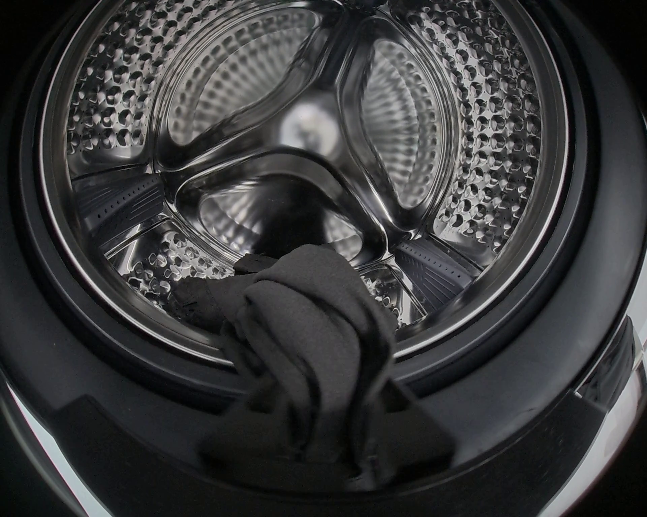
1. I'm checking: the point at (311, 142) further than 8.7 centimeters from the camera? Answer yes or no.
yes
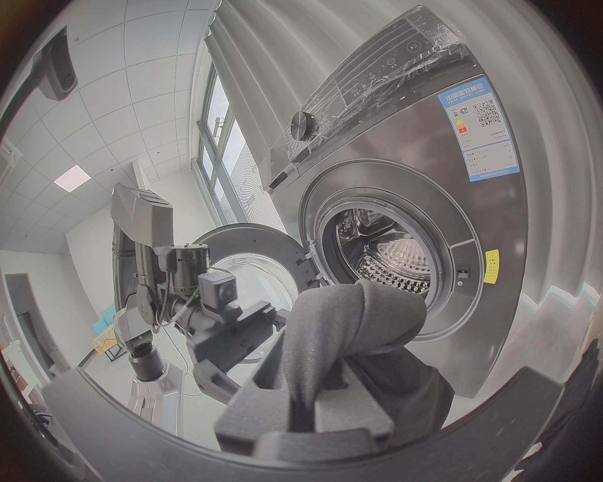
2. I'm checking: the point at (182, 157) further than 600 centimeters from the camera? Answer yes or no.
no
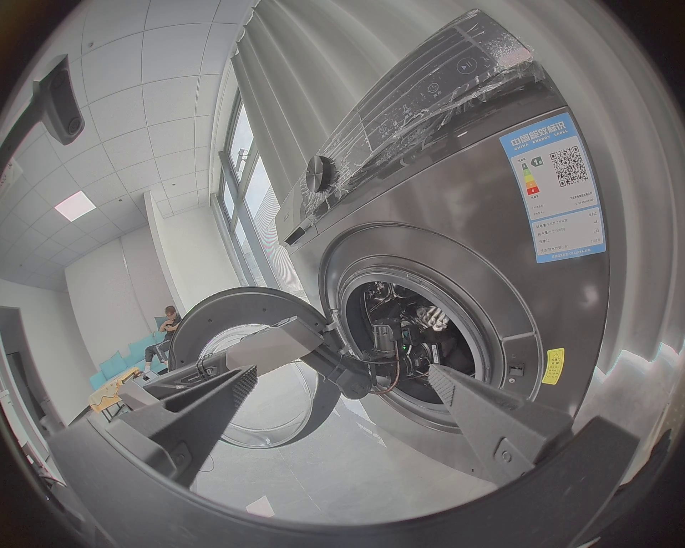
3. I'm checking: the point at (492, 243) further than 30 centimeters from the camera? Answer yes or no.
no
